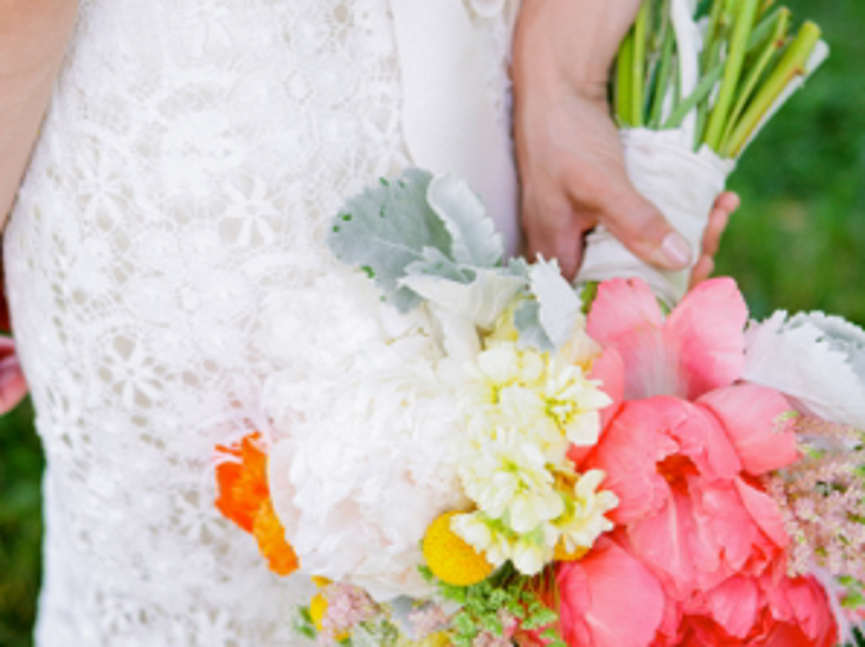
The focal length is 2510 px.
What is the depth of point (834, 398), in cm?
111.4
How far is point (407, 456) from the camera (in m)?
1.10
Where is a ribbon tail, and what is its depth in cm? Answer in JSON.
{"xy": [448, 79], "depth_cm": 128.4}
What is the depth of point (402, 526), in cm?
110.6
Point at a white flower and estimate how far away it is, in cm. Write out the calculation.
Position in the image: (358, 430)
Edges: (338, 268), (378, 599)
Apparent size = sqrt((378 - 338)^2 + (599 - 268)^2) = 333 px
Actual size: about 14.8 cm
Depth = focal length * actual size / apparent size = 2510 * 14.8 / 333 = 111.6 cm
